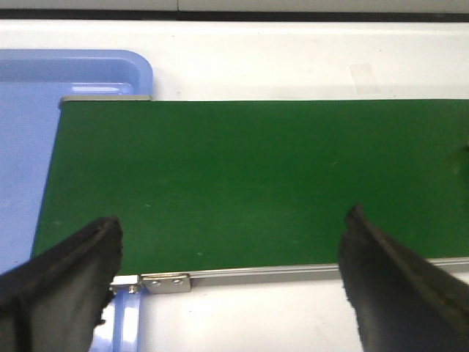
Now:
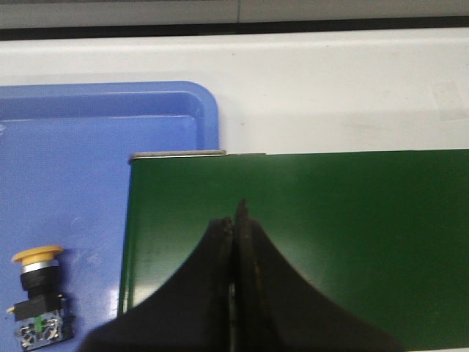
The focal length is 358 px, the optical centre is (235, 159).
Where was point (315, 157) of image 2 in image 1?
[235, 104]
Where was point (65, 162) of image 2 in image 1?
out of view
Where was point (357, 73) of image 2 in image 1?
[285, 55]
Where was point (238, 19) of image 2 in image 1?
[178, 7]
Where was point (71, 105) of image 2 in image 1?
[10, 68]
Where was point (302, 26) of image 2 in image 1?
[237, 16]
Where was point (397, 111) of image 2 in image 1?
[318, 86]
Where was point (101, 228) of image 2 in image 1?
[31, 179]
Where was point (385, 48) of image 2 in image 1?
[310, 36]
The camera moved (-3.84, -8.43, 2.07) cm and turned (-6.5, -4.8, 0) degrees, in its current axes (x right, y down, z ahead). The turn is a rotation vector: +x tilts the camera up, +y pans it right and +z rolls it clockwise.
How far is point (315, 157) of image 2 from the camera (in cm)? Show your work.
In image 1: (235, 104)
Lens distortion: small
With the camera's turn undone = (235, 104) rotated by (6.5, 4.8, 0) degrees = (265, 61)
Shift in y = 61 − 157 = -96 px
Pixels from centre = 61 − 159 = -98 px
Depth = (focal length × move down − pixels from centre × move ahead) / shift = (358 × (-8.43) − (-98) × 2.07) / (-96) = (-3017.94 − (-202.86)) / (-96) = -2815.08 / (-96) = 29.3 cm
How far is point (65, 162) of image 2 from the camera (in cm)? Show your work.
In image 1: out of view, so can't triangulate
Depth by eye ≈ 36.0 cm
